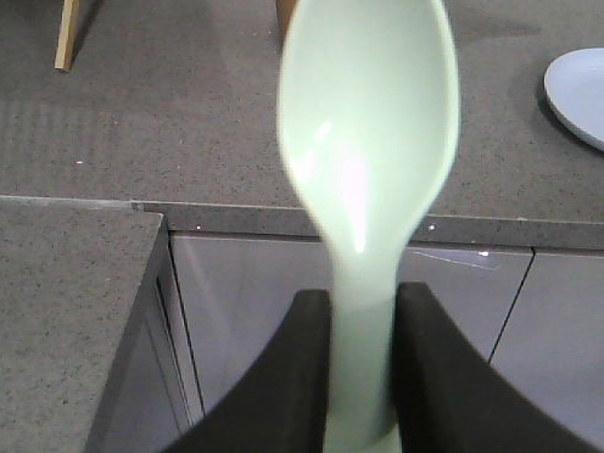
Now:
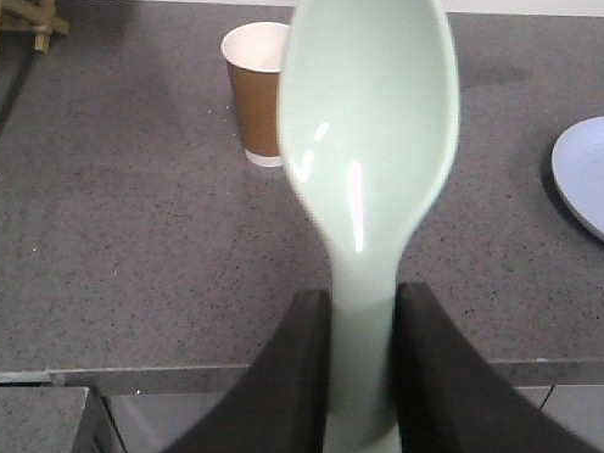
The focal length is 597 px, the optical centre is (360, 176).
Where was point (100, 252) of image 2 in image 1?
[168, 127]
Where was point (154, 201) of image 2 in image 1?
[210, 95]
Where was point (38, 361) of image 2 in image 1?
[123, 194]
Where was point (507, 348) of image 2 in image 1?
[494, 210]
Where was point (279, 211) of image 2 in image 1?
hidden
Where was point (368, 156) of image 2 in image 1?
moved
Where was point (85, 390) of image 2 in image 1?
[160, 215]
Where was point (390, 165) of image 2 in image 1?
moved
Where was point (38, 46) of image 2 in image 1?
out of view
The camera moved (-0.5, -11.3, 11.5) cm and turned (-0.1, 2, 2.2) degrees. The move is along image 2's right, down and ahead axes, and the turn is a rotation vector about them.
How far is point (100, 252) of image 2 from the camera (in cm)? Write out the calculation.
Match in image 1: (168, 127)
Lens distortion: small
Without the rotation = (168, 127) rotated by (0.1, -2, -2.2) degrees = (143, 133)
Shift in y = 133 − 252 = -119 px
Pixels from centre = 133 − 176 = -43 px
Depth = (focal length × move down − pixels from centre × move ahead) / shift = (597 × (-11.3) − (-43) × 11.5) / (-119) = (-6746.1 − (-494.5)) / (-119) = -6251.6 / (-119) = 52.5 cm
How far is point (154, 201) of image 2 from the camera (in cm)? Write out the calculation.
Match in image 1: (210, 95)
Lens distortion: small
Without the rotation = (210, 95) rotated by (0.1, -2, -2.2) degrees = (185, 99)
Shift in y = 99 − 201 = -102 px
Pixels from centre = 99 − 176 = -77 px
Depth = (focal length × move down − pixels from centre × move ahead) / shift = (597 × (-11.3) − (-77) × 11.5) / (-102) = (-6746.1 − (-885.5)) / (-102) = -5860.6 / (-102) = 57.5 cm
